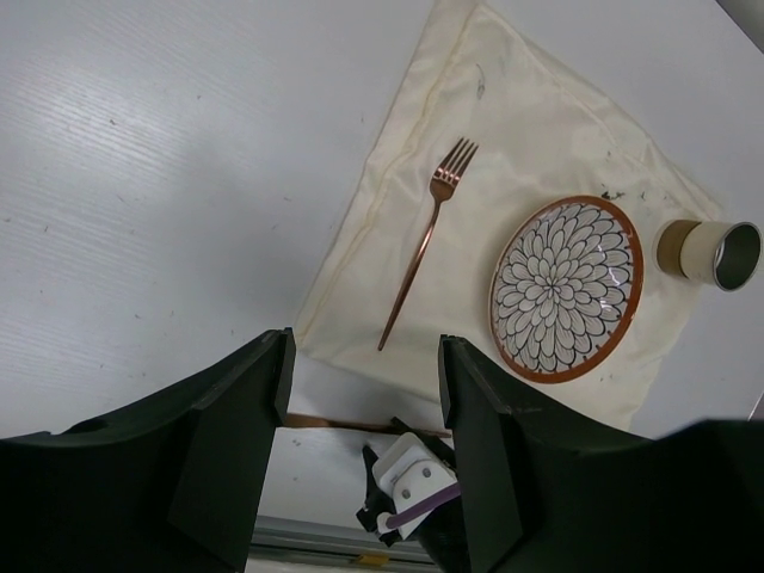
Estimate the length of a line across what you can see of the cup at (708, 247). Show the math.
Actual size ≈ 6.8 cm
Edge pixels: (707, 283), (710, 223)
Apparent size = √((710 − 707)² + (283 − 223)²) = 60 px
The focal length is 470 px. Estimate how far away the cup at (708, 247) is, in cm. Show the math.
Distance from the camera = focal length × actual size / apparent size = 470 × 6.8 / 60 = 53.3 cm
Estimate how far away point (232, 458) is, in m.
0.100
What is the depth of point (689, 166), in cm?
55.5
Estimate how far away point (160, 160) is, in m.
0.356
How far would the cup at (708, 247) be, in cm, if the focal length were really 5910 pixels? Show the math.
Distance from the camera = focal length × actual size / apparent size = 5910 × 6.8 / 60 = 669.8 cm
